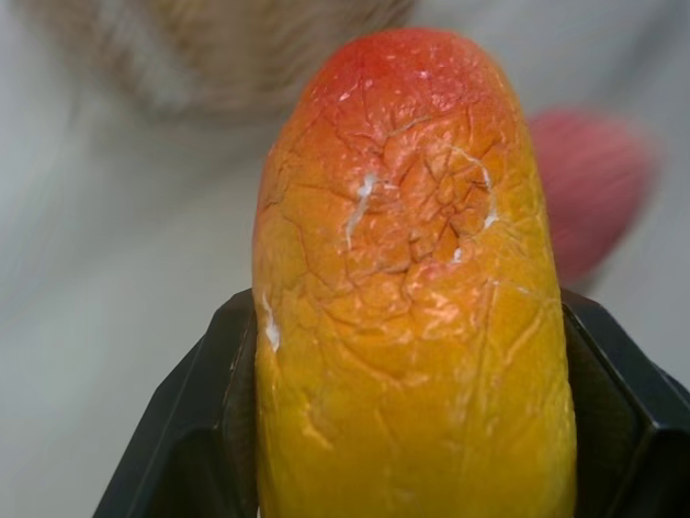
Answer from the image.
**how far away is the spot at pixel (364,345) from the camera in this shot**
5.7 cm

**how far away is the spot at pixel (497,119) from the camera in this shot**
7.0 cm

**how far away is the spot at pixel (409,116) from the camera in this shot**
6.8 cm

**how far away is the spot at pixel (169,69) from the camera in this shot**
17.6 cm

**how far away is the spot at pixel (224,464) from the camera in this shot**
5.7 cm

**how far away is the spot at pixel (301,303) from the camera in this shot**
6.3 cm

